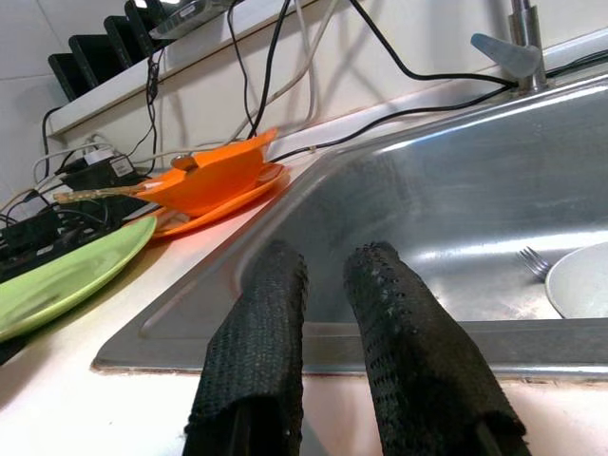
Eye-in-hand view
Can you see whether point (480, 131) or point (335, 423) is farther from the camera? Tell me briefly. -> Farther: point (480, 131)
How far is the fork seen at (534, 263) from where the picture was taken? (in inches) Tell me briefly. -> 16.4 inches, roughly.
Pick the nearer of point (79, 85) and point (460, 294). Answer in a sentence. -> It looks like point (460, 294) is nearer.
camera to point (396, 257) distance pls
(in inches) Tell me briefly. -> Estimated at 3.7 inches.
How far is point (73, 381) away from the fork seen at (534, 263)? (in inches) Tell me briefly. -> About 17.3 inches apart.
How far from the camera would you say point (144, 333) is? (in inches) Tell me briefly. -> Roughly 8.6 inches.
